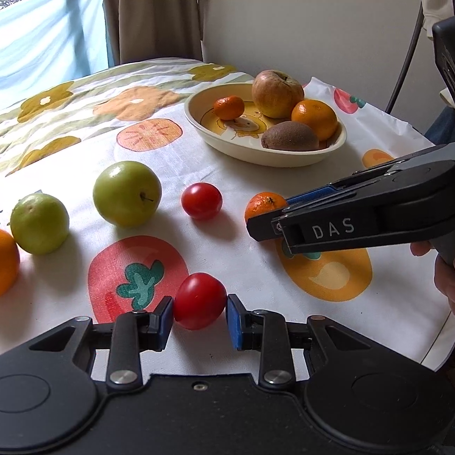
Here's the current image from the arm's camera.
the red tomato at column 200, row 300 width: 2.7 cm
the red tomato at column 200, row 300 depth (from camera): 13.7 cm
